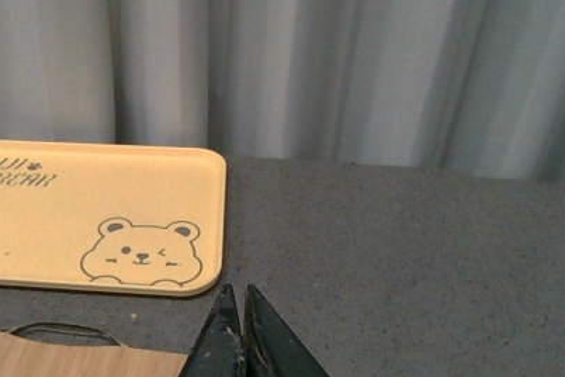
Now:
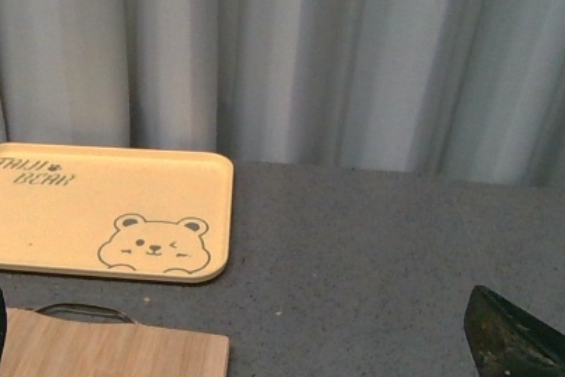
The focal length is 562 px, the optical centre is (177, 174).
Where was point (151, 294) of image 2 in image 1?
[138, 310]
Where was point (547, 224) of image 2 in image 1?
[560, 224]
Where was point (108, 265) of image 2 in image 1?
[92, 276]
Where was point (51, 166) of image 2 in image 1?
[30, 165]
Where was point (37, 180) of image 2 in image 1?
[15, 181]
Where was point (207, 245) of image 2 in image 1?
[198, 252]
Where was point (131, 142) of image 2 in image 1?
[117, 137]
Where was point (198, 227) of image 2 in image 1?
[189, 231]
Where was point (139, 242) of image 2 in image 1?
[125, 250]
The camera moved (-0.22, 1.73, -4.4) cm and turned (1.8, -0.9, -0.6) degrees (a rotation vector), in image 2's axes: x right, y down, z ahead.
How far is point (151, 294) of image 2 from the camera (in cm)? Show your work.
In image 1: (138, 310)
Lens distortion: small
Without the rotation = (138, 310) rotated by (-1.8, 0.9, 0.6) degrees = (145, 328)
Parallax in y = 328 - 294 = 34 px
Pixels from centre = 328 - 174 = 154 px
Depth = (focal length * move down - pixels from centre * move ahead) / parallax = (562 * 1.73 - 154 * (-4.4)) / 34 = (972.26 - (-677.6)) / 34 = 1649.86 / 34 = 48.5 cm
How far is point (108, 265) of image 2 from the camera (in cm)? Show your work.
In image 1: (92, 276)
Lens distortion: small
Without the rotation = (92, 276) rotated by (-1.8, 0.9, 0.6) degrees = (99, 293)
Parallax in y = 293 - 265 = 28 px
Pixels from centre = 293 - 174 = 119 px
Depth = (focal length * move down - pixels from centre * move ahead) / parallax = (562 * 1.73 - 119 * (-4.4)) / 28 = (972.26 - (-523.6)) / 28 = 1495.86 / 28 = 53.4 cm
